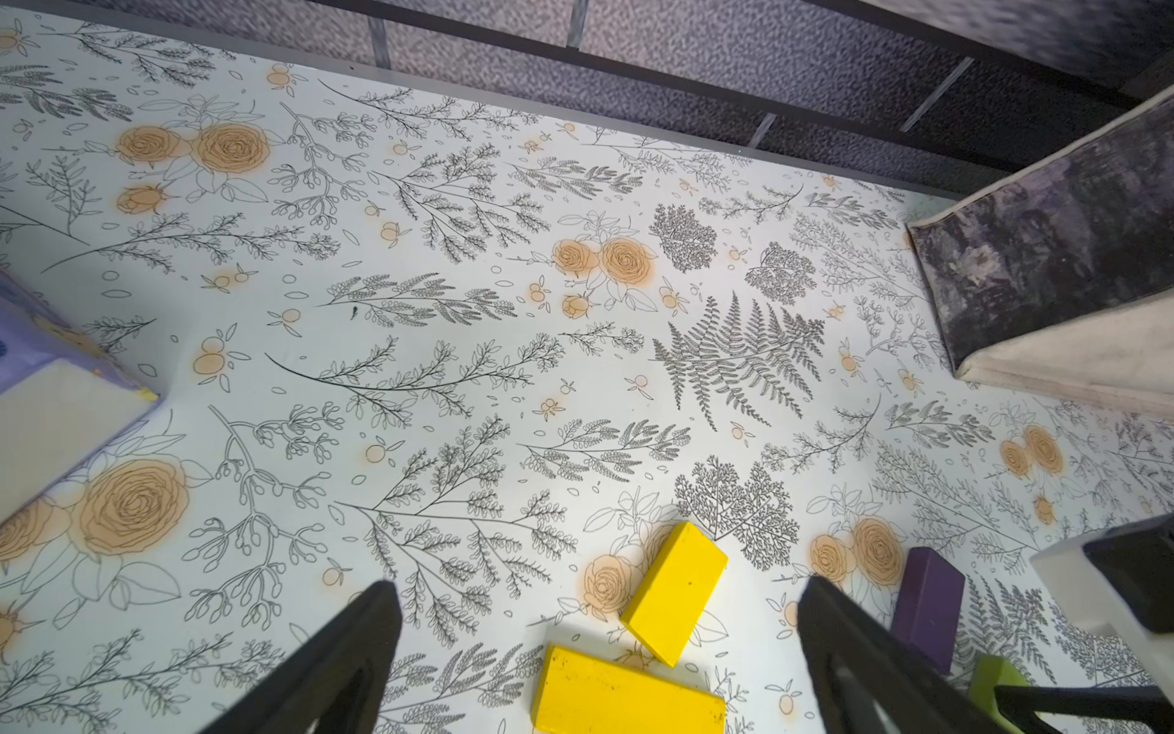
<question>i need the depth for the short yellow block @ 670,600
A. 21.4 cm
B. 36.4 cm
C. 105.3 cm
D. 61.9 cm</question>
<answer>A. 21.4 cm</answer>
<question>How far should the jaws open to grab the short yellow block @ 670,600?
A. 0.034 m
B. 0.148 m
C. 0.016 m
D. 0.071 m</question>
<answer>A. 0.034 m</answer>
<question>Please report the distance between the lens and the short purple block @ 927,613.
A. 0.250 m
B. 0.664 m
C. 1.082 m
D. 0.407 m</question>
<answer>A. 0.250 m</answer>
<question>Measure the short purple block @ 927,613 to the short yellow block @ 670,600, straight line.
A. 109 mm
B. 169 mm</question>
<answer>B. 169 mm</answer>
